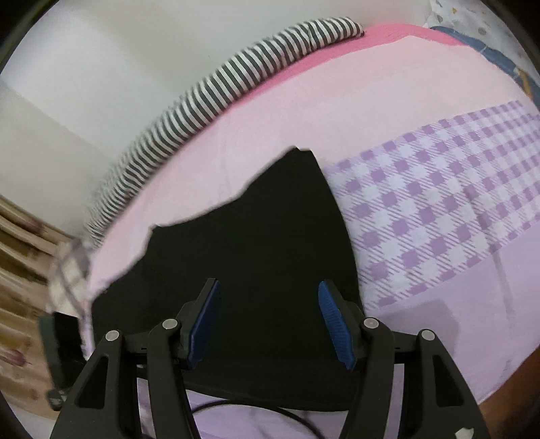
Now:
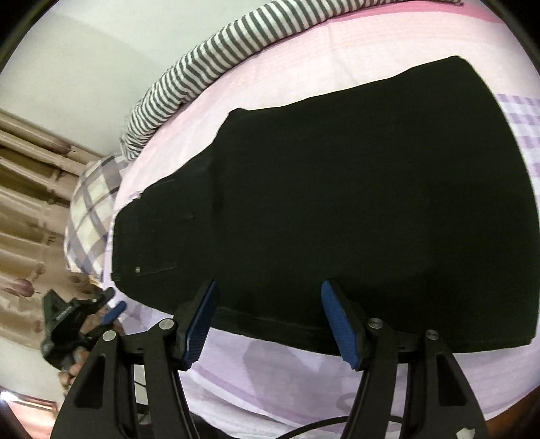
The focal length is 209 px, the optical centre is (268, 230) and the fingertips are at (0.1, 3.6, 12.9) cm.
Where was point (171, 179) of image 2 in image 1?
[125, 275]
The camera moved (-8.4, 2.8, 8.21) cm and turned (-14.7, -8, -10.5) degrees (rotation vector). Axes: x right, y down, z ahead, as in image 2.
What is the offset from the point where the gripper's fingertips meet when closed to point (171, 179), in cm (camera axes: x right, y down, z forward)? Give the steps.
Same point in image 1: (125, 275)
Lens distortion: too large to triangulate
Depth by eye ≈ 24.7 cm
Right of the camera ≈ -12.7 cm
Down from the camera ≈ -6.6 cm
From the fingertips = (right, down, depth) - fingertips = (-12.7, -6.6, 24.7) - (0.1, 3.6, 12.9) = (-12.8, -10.2, 11.8) cm
Would closing now pinch that exact spot? no
